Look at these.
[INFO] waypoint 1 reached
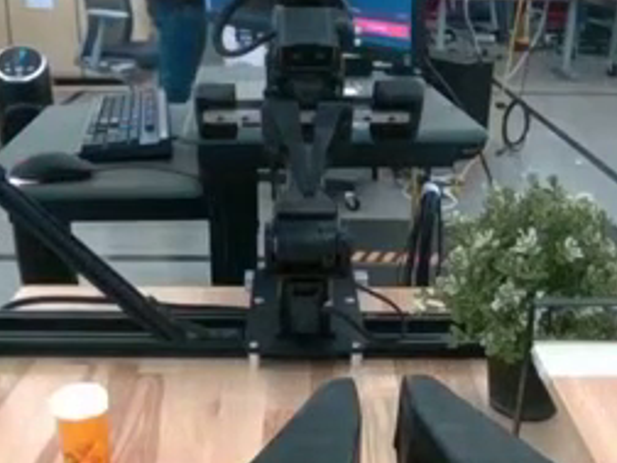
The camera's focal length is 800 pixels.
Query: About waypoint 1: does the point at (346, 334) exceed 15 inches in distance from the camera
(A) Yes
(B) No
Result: (A)
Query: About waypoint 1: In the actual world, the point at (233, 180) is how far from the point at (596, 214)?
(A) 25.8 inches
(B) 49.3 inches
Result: (A)
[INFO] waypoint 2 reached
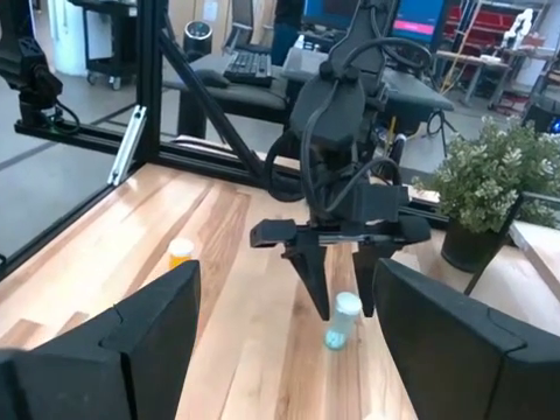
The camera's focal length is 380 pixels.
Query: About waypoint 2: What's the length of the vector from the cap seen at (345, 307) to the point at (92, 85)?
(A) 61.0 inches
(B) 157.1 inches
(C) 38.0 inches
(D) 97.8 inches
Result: (B)
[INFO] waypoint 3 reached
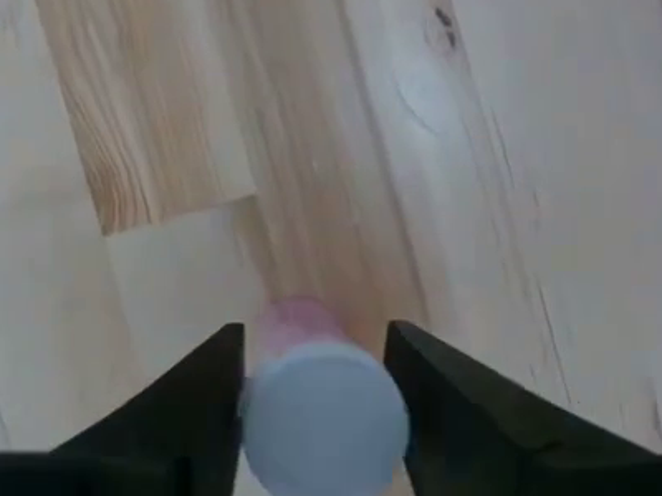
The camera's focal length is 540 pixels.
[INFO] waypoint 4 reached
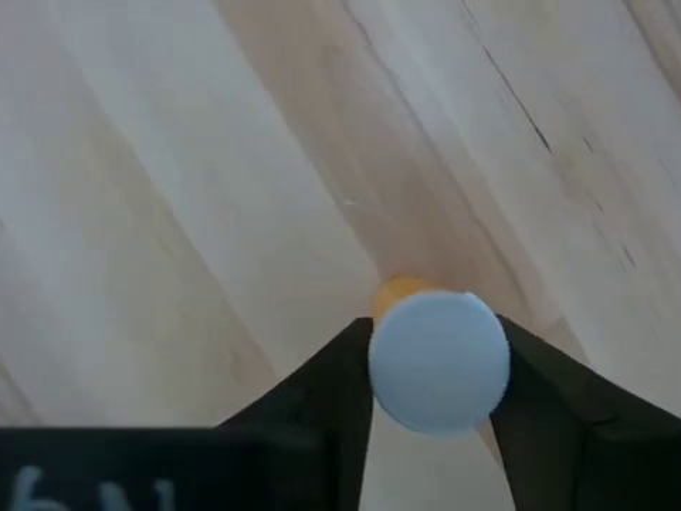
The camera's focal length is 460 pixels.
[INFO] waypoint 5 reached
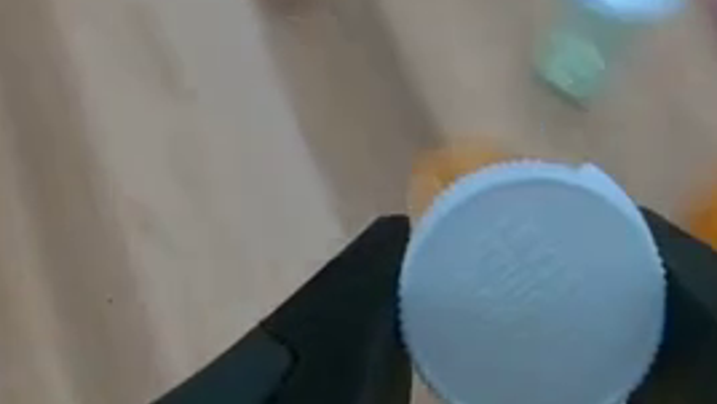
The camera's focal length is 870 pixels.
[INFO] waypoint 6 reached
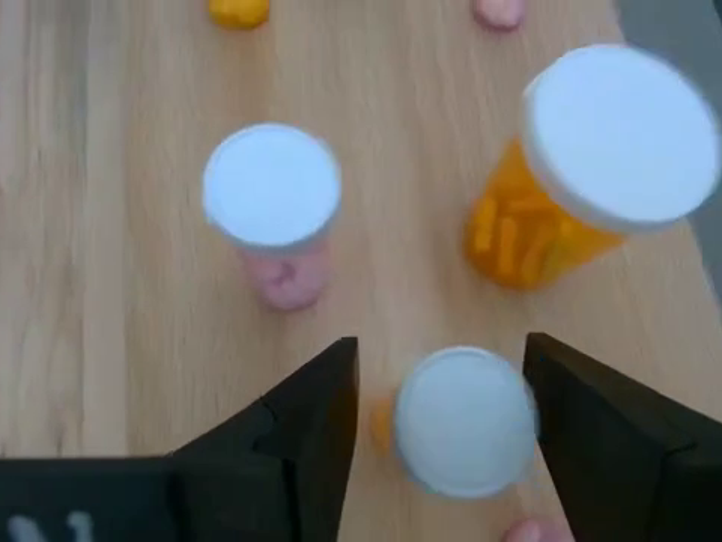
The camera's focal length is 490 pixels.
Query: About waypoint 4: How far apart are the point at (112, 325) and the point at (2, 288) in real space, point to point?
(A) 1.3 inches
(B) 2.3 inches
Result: (A)
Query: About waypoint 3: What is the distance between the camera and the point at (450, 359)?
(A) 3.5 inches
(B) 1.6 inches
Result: (A)
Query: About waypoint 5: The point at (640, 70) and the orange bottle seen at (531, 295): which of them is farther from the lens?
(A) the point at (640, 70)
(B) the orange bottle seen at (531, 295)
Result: (A)
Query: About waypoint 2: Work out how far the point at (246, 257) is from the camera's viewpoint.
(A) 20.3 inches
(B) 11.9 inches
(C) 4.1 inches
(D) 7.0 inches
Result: (A)
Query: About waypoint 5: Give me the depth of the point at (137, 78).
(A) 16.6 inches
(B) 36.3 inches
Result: (A)
